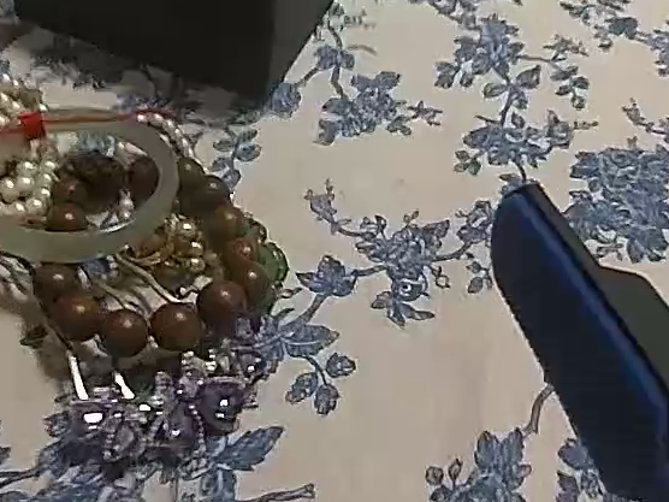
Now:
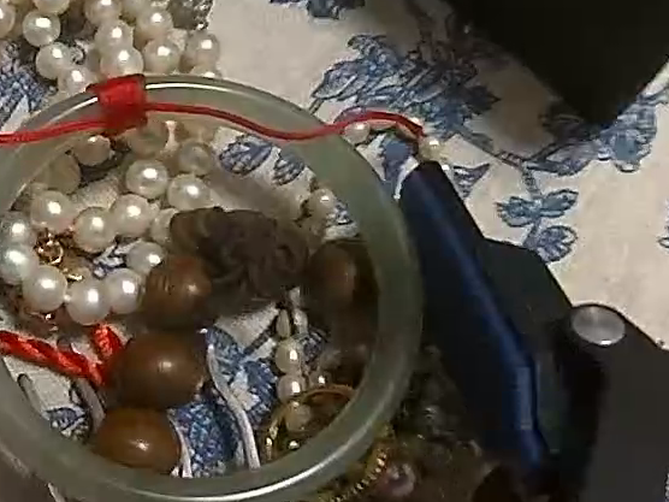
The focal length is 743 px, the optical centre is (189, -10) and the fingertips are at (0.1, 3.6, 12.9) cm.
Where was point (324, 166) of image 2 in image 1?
[126, 132]
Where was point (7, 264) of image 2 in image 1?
out of view
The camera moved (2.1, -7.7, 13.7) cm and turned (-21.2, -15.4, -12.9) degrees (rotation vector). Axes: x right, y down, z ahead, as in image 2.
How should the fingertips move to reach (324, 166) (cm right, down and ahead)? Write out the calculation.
In image 1: (126, 132)
Lens distortion: small
With the camera's turn undone = (126, 132) rotated by (21.2, 15.4, 12.9) degrees = (329, -140)
Disparity in y = -140 - 166 = -306 px
Pixels from centre = -140 - (-10) = -130 px
Depth = (focal length * move down - pixels from centre * move ahead) / disparity = (743 * (-7.7) - (-130) * 13.7) / (-306) = (-5721.1 - (-1781)) / (-306) = -3940.1 / (-306) = 12.9 cm
Right of the camera ≈ 2.4 cm
Down from the camera ≈ 3.2 cm
From the fingertips = (right, down, depth) - fingertips = (2.4, 3.2, 12.9) - (0.1, 3.6, 12.9) = (2.3, -0.4, 0.0) cm
Would the fingertips close on that exact spot? maybe
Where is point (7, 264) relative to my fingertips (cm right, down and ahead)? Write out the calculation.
In image 1: out of view, so can't triangulate
Depth ≈ 11.7 cm
Right of the camera ≈ -3.1 cm
Down from the camera ≈ 4.6 cm
From the fingertips = (right, down, depth) - fingertips = (-3.1, 4.6, 11.7) - (0.1, 3.6, 12.9) = (-3.2, 1.0, -1.2) cm
Would the fingertips close on that exact spot? maybe
